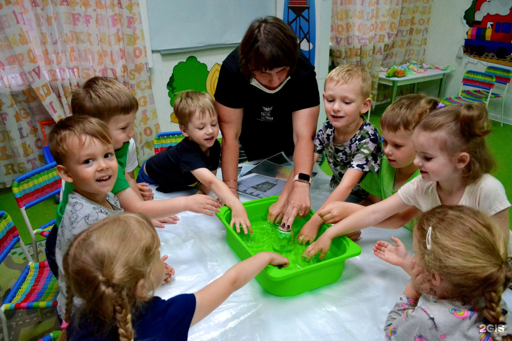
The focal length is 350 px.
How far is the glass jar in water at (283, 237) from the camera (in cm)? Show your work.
Endpoints: (283, 223), (283, 251)
Real size ≈ 9.5 cm
Apparent size = 251 - 223 = 28 px
Distance from the camera = focal length * real size / apparent size = 350 * 9.5 / 28 = 118.8 cm
